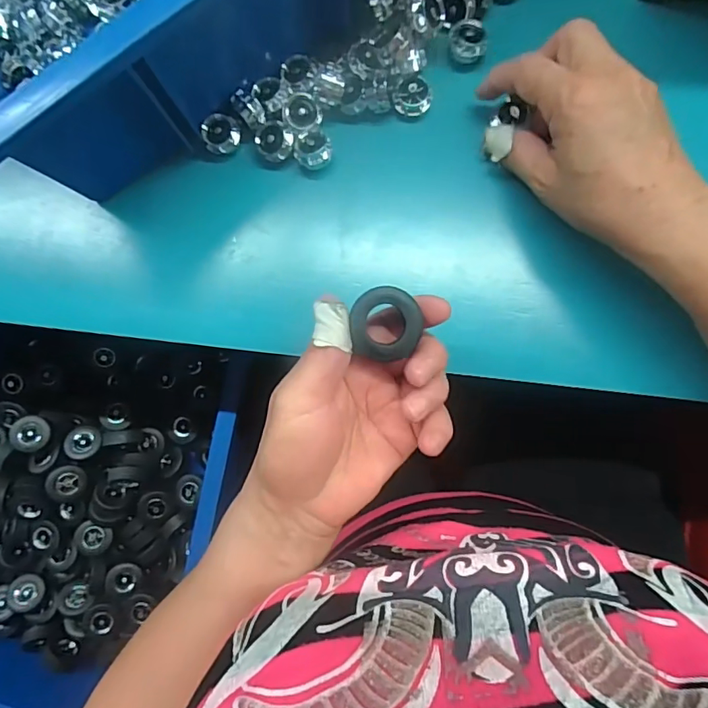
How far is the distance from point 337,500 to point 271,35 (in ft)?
0.967

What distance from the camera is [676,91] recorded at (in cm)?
36.4

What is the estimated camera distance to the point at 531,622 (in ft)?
0.688

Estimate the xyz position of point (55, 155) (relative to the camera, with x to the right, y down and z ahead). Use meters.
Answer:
(-0.167, -0.111, 0.279)

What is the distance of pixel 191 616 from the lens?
0.898 ft

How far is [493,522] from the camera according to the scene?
32.5 centimetres

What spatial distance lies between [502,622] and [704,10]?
409 millimetres

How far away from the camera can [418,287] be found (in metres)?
0.320

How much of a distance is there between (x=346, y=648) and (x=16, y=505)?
45.7 cm

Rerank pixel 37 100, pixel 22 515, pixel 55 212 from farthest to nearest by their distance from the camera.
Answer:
pixel 22 515 → pixel 55 212 → pixel 37 100

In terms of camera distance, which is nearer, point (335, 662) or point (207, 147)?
point (335, 662)

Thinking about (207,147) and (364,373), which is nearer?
(364,373)

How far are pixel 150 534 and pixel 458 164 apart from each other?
47.1 cm

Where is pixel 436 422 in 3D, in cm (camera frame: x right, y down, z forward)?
(4.2, 3.5, 25.6)

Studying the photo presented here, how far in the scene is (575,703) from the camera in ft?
0.558

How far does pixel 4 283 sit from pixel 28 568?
0.347m

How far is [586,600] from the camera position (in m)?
0.214

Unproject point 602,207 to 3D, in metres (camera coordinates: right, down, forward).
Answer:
(0.128, -0.075, 0.257)

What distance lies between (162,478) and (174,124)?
1.216ft

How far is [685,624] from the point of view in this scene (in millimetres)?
195

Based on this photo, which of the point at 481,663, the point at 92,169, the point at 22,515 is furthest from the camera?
the point at 22,515

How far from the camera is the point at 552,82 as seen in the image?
26.0 centimetres

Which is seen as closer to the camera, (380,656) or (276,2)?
(380,656)
